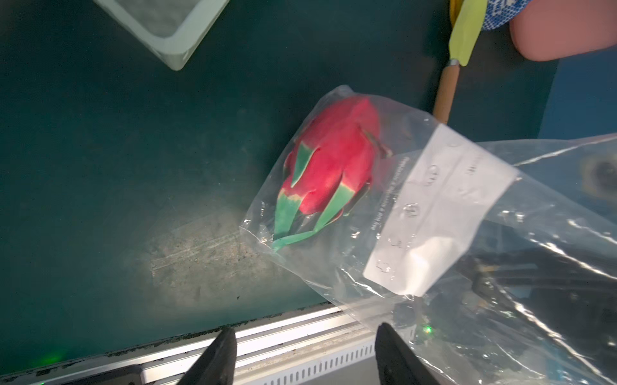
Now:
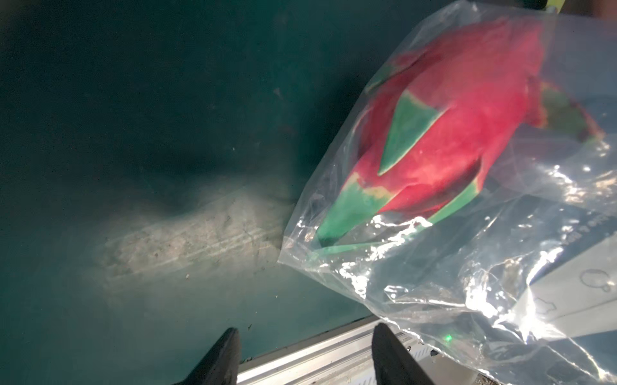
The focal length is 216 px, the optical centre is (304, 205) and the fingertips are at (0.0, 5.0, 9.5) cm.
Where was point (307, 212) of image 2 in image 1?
[265, 216]
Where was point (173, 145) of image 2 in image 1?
[185, 184]
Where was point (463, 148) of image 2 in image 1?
[332, 167]
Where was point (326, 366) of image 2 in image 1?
[303, 337]
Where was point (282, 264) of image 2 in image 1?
[258, 254]
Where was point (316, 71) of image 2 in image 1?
[266, 133]
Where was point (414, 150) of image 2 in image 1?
[307, 171]
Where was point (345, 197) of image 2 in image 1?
[280, 203]
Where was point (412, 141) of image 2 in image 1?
[304, 166]
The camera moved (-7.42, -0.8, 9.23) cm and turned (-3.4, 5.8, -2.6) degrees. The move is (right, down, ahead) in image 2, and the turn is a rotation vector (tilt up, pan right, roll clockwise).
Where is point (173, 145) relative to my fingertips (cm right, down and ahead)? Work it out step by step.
Same point in image 1: (185, 184)
Lens distortion: small, but non-square pixels can throw off triangulation
Estimated depth ≈ 12.7 cm
Right of the camera ≈ -7.7 cm
Down from the camera ≈ -3.3 cm
Offset = (right, down, depth) - fingertips = (-7.7, -3.3, 12.7) - (0.0, 5.0, 9.5) = (-7.7, -8.3, 3.2) cm
Would the fingertips close on that exact spot? no
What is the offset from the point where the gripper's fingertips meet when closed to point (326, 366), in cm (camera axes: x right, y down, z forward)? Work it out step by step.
Same point in image 1: (303, 337)
Lens distortion: small
Corrected for the turn = (303, 337) rotated by (3.4, -5.8, 2.6) degrees = (276, 320)
Shift in x = 276 - 326 = -50 px
Pixels from centre = 276 - 304 = -28 px
Depth = (focal length · move right - pixels from centre · move ahead) / shift = (216 · (-7.42) - (-28) · 9.23) / (-50) = (-1602.72 - (-258.44)) / (-50) = -1344.28 / (-50) = 26.9 cm
Right of the camera ≈ 2.7 cm
Down from the camera ≈ 18.7 cm
Offset = (right, down, depth) - fingertips = (2.7, 18.7, 26.9) - (0.0, 5.0, 9.5) = (2.7, 13.7, 17.4) cm
Would the fingertips close on that exact spot? no
